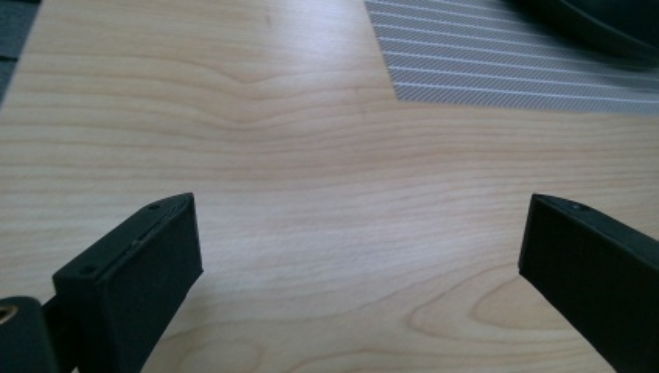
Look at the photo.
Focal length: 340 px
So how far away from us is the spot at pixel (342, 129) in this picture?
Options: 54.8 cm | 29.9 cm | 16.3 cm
16.3 cm
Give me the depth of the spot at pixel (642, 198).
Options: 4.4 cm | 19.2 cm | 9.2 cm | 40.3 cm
19.2 cm
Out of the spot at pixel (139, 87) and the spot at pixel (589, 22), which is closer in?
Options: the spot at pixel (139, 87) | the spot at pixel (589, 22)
the spot at pixel (139, 87)
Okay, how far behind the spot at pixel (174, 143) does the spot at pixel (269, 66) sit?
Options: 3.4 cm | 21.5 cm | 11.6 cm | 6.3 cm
3.4 cm
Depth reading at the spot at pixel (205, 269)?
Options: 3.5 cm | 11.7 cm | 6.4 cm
11.7 cm
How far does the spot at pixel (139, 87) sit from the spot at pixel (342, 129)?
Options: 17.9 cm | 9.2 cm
9.2 cm
